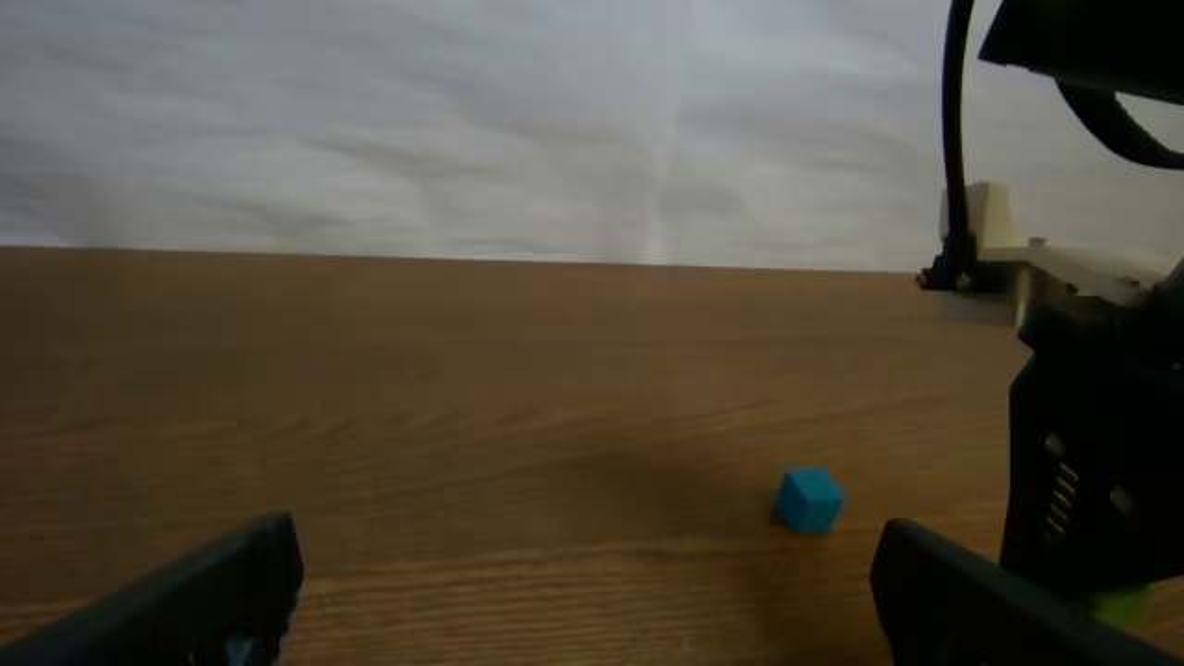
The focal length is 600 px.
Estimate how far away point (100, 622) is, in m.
0.06
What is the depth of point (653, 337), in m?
0.54
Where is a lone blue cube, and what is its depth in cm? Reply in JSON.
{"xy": [809, 500], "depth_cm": 34.1}
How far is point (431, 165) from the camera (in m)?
0.58
